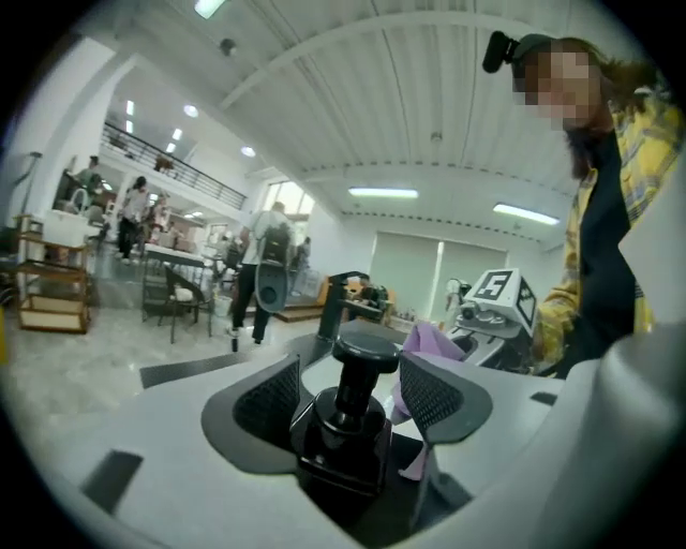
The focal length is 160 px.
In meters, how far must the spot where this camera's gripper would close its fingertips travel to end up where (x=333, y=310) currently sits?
0.323

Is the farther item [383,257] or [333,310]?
[383,257]

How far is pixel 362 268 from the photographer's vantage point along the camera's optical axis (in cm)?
442.5

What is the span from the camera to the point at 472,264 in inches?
136.57

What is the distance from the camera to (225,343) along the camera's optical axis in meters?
1.363

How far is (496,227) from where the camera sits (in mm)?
2919

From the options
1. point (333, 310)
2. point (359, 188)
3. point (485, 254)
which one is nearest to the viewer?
point (333, 310)

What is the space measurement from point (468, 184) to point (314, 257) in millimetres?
4295

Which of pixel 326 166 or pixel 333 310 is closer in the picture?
pixel 333 310

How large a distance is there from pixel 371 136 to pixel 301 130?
1.032 m

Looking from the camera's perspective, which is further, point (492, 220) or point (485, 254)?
point (485, 254)

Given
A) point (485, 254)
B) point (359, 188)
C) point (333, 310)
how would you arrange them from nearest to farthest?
point (333, 310), point (359, 188), point (485, 254)

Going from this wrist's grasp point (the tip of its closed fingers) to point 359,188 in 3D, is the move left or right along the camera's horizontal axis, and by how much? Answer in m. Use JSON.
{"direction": "right", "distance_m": 0.159}

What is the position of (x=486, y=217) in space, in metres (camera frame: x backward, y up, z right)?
(-2.738, 1.235, 2.875)

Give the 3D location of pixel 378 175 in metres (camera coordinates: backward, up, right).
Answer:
(-2.517, 1.723, 0.496)

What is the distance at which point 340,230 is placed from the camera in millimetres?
4789

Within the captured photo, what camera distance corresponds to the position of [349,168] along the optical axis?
2.556m

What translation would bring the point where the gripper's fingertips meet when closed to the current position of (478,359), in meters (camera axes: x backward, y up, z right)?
(-0.034, -0.043, 0.138)

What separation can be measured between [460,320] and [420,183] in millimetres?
3071

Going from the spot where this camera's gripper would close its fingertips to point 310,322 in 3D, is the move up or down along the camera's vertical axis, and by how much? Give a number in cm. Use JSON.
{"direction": "down", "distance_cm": 87.9}

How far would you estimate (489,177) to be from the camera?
170.3cm

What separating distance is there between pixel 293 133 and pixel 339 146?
74.7 centimetres

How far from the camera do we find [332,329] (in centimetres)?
42.4

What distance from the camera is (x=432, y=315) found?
12.089 ft

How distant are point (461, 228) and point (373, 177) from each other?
2594mm

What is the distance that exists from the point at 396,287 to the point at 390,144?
3.194 metres

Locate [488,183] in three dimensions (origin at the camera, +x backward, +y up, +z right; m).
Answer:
(-1.859, 1.418, 2.135)
